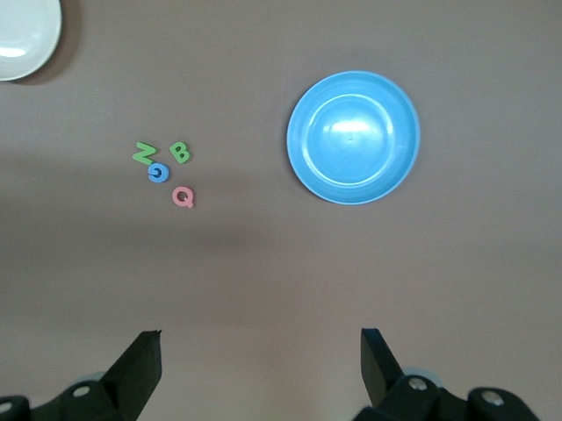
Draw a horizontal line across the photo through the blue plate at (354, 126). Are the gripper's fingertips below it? yes
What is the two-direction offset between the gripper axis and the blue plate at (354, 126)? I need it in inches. right by 4.9 inches / up by 5.8 inches
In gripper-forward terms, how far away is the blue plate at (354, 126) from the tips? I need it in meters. about 0.377 meters
